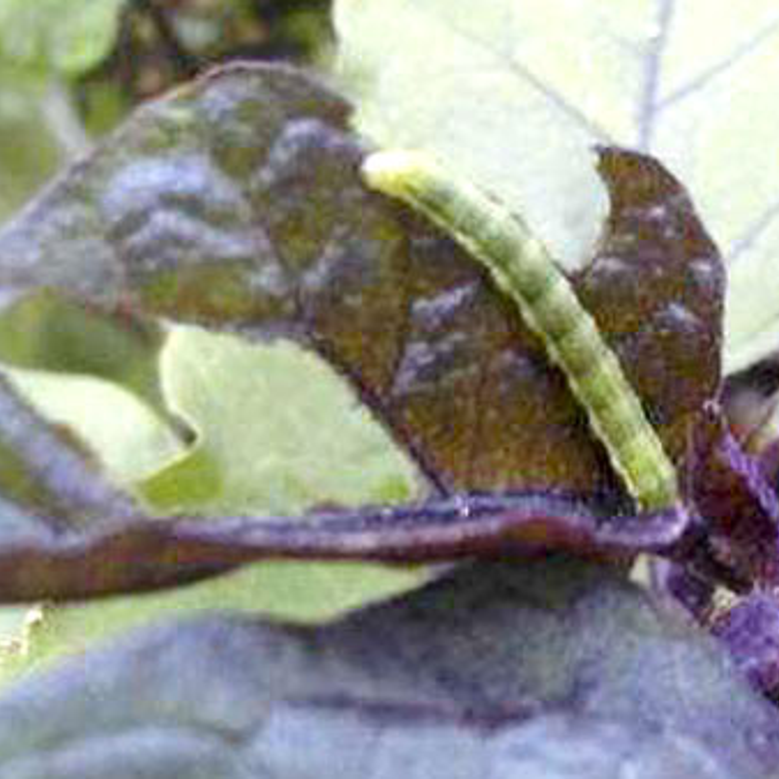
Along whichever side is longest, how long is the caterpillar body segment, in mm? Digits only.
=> 27
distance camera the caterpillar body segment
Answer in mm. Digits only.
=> 214
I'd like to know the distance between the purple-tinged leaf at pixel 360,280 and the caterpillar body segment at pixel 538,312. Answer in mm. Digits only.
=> 11
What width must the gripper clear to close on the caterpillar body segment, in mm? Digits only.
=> 3
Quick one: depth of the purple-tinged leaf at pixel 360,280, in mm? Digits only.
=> 212
